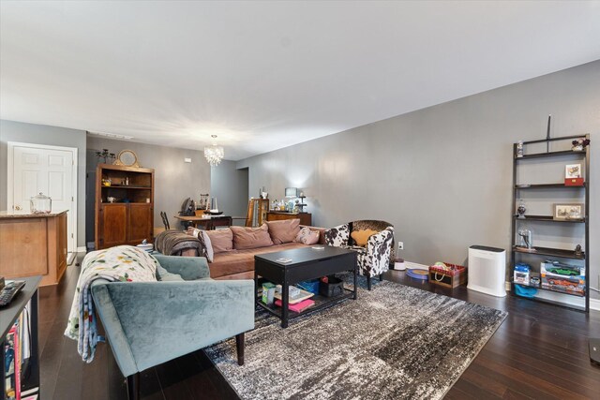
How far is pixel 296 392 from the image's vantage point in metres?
1.56

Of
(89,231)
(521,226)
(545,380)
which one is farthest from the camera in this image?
(89,231)

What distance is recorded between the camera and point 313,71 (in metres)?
2.98

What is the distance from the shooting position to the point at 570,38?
2.43 metres

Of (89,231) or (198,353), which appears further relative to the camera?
(89,231)

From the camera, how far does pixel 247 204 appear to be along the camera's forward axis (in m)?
9.84

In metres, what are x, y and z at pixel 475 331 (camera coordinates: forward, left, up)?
(2.33, -1.61, -1.20)

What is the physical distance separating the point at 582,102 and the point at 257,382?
14.3ft

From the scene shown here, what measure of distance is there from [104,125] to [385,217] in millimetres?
5816

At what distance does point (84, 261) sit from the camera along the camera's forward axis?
163 centimetres

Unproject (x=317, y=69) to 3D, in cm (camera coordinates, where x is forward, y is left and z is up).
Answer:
(294, -20, 150)

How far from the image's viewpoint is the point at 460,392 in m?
1.59

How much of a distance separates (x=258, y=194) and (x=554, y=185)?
22.3ft

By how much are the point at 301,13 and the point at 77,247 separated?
6.39 meters

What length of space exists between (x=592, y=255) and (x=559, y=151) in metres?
1.22

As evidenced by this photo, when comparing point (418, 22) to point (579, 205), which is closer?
point (418, 22)

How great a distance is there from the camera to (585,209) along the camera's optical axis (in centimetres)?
280

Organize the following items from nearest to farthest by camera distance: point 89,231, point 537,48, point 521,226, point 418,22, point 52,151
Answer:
point 418,22, point 537,48, point 521,226, point 52,151, point 89,231

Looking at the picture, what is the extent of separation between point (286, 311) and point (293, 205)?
4.17 meters

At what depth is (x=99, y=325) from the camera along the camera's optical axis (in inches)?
88.3

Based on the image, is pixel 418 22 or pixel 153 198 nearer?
pixel 418 22

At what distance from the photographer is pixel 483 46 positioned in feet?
8.20

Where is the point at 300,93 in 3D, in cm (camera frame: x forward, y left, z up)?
(359, -1, 150)
